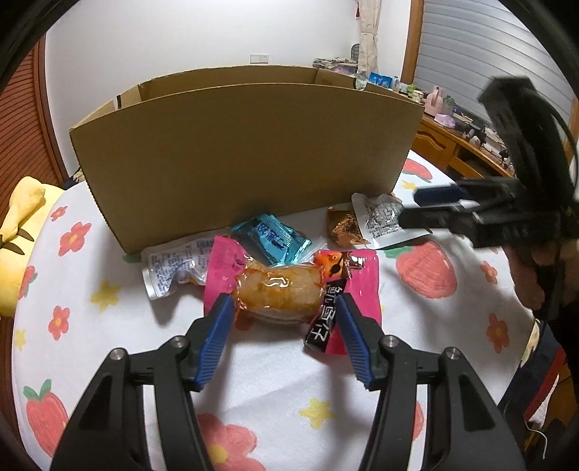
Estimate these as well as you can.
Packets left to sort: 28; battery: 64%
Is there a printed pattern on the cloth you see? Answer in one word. Yes
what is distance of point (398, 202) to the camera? 8.7 inches
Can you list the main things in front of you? Cardboard box, shiny packets, patterned tablecloth, black gripper
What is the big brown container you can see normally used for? It is normally used for storing or carrying things.
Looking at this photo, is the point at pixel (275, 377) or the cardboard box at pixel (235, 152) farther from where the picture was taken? the cardboard box
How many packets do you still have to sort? 28 packets
